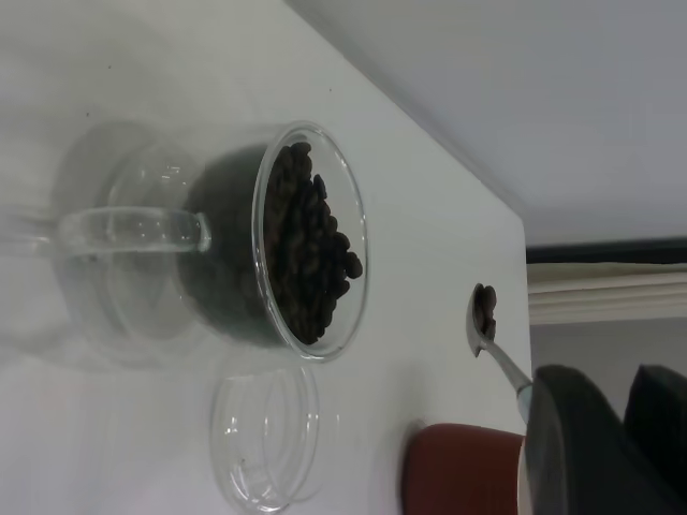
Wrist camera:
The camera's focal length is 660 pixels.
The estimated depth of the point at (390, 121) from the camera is 535 mm.
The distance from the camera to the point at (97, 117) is 253 mm.
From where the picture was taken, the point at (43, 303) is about 226 mm away.
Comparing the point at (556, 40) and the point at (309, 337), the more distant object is the point at (556, 40).
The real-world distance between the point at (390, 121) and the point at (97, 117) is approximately 316 mm.
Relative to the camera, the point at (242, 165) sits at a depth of 228 mm.
